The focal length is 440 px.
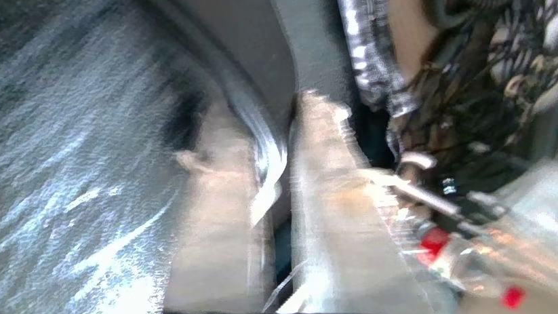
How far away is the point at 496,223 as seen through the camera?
623 millimetres

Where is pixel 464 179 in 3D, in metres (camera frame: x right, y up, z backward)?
(0.293, -0.035, -0.741)

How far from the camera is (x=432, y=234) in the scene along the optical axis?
747 mm

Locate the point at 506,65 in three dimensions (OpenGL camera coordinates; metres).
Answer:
(0.340, 0.139, -0.694)

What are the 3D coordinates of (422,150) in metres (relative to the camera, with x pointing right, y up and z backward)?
(0.209, 0.010, -0.675)

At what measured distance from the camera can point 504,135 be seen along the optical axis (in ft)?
2.592

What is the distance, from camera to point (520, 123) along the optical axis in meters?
0.782

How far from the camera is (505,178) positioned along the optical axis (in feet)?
2.242

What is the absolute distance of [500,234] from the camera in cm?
62.3

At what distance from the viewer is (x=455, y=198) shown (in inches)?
27.77

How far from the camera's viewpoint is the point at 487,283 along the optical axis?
0.676 m

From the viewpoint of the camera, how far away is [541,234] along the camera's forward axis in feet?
1.974
